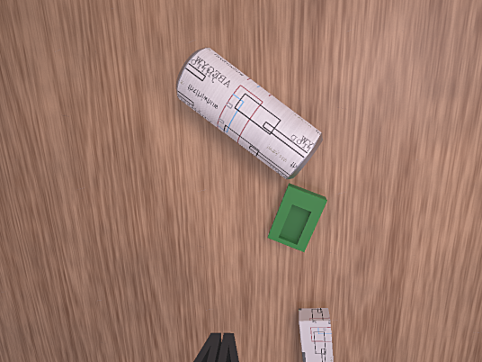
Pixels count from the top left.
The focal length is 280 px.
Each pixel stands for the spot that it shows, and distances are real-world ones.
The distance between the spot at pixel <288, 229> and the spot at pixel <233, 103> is 14.0 centimetres.
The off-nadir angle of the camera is 15 deg.
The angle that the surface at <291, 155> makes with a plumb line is 82 deg.
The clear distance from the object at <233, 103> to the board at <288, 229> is 0.9 centimetres.
